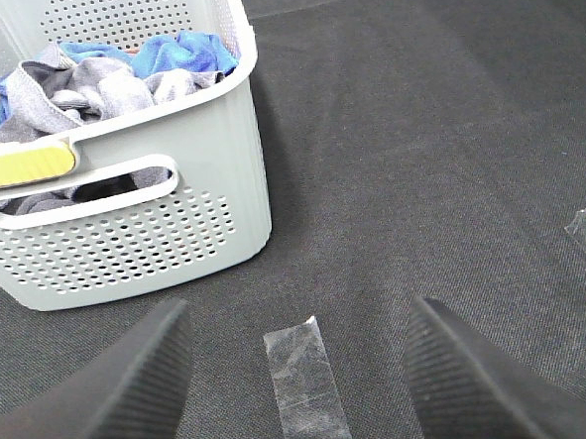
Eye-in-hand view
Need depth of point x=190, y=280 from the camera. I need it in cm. 43.1
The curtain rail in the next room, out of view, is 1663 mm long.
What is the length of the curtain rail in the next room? The curtain rail is 1663 mm long.
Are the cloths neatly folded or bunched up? They are bunched up in a loose, crumpled heap.
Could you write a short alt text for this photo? A light grey perforated basket of crumpled blue and grey cloths sits on a black surface.
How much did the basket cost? The photo can't tell me that.
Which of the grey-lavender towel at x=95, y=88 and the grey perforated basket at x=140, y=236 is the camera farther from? grey-lavender towel
